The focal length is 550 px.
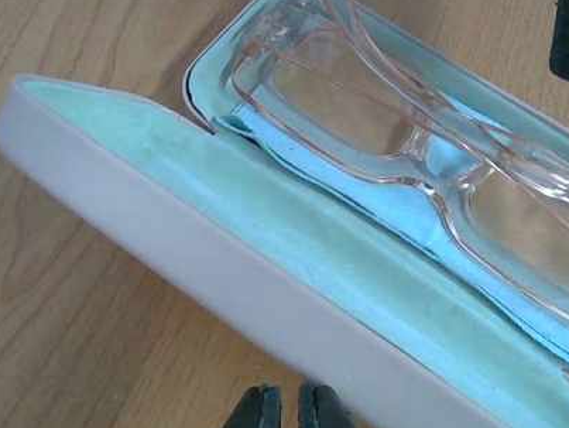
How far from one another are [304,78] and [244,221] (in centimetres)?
5.7

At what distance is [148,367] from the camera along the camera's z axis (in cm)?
15.6

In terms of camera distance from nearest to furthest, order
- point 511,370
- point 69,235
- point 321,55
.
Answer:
1. point 511,370
2. point 69,235
3. point 321,55

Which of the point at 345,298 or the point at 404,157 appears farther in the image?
the point at 404,157

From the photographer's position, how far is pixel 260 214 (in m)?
0.166

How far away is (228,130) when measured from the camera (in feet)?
0.584

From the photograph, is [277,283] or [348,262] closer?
[277,283]

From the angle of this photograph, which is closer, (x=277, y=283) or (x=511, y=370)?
(x=277, y=283)

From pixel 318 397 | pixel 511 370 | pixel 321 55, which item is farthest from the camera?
pixel 321 55

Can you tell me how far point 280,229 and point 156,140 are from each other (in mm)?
49

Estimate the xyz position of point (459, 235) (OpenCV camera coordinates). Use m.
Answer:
(0.053, 0.006, 0.167)

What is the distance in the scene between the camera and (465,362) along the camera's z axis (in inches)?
5.84

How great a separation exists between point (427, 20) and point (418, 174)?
69 mm

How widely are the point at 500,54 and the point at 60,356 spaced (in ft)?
0.593

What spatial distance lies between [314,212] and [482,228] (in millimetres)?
52

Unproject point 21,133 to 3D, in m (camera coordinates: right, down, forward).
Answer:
(-0.052, -0.016, 0.109)

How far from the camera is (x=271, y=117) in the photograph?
0.588 feet

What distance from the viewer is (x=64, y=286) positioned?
0.163 metres

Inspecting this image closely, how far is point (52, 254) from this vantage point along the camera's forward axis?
166 mm

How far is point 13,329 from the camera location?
0.516ft

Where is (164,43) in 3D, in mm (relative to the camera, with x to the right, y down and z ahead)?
(-43, -61, 196)

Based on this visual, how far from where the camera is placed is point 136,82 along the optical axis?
19.0cm

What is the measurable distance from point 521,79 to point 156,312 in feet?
0.495
